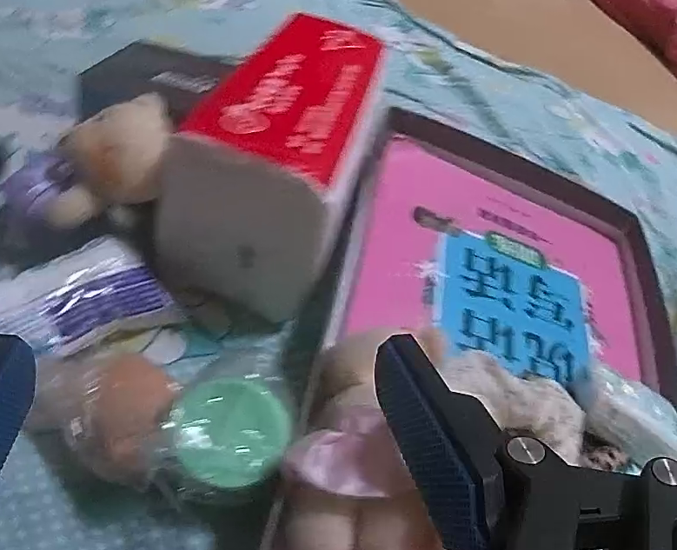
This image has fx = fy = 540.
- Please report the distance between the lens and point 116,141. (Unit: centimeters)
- Approximately 21.4 centimeters.
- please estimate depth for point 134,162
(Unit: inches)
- Approximately 8.5 inches.
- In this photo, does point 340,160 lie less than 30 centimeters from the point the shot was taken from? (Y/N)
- Y.
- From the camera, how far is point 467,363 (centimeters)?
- Approximately 19.8 centimeters.
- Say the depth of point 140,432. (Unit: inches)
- Approximately 6.7 inches.
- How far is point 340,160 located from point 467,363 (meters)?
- Approximately 0.098 meters.
